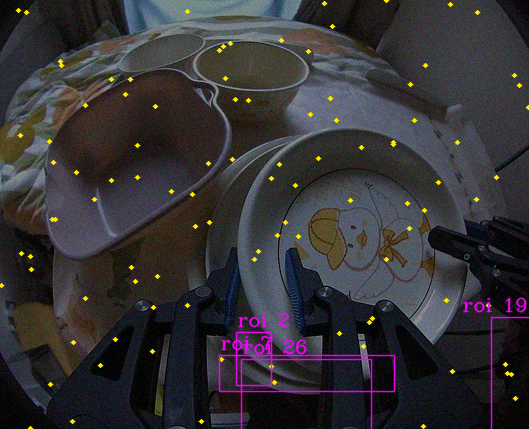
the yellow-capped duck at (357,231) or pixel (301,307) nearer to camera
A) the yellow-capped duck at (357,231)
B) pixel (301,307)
B)
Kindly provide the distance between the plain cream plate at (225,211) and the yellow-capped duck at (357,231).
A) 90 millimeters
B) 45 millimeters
A)
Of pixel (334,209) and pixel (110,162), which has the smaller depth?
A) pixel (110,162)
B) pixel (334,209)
B)
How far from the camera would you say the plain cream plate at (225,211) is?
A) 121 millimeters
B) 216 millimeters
A)
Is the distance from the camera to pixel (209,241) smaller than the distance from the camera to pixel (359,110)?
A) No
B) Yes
B)
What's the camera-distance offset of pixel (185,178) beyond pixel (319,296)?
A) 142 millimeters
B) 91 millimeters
B)
